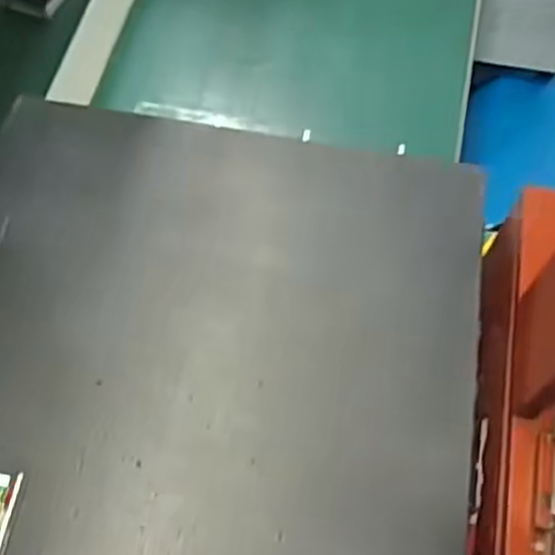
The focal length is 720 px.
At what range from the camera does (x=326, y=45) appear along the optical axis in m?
0.84

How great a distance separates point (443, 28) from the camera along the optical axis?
0.84 meters

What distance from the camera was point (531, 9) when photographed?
1.62 meters

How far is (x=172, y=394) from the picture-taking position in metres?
0.49

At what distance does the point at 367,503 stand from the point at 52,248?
0.984ft

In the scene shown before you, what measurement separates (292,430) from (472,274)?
17.9cm

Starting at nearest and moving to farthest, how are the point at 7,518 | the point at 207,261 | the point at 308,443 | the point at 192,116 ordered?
1. the point at 7,518
2. the point at 308,443
3. the point at 207,261
4. the point at 192,116

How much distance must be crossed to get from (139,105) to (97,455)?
0.44m

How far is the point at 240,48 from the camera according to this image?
2.736 feet

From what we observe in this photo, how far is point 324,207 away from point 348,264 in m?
0.06

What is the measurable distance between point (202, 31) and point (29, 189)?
34.6 centimetres

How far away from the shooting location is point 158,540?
434mm

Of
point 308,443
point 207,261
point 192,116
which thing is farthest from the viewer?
point 192,116

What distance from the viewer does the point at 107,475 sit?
1.487ft

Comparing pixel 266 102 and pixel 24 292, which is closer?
pixel 24 292

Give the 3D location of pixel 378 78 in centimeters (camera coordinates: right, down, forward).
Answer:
(10.6, -21.3, 83.4)

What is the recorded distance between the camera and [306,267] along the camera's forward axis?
57.1 cm

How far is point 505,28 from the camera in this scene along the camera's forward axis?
167.0 cm

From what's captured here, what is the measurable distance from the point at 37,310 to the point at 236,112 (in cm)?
38.5

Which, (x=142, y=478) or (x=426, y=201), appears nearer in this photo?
(x=142, y=478)

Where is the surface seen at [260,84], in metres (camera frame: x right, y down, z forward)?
(-0.022, -0.210, 0.829)

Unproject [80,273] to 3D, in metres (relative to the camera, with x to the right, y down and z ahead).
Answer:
(-0.151, -0.003, 0.544)

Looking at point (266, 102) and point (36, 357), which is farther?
point (266, 102)
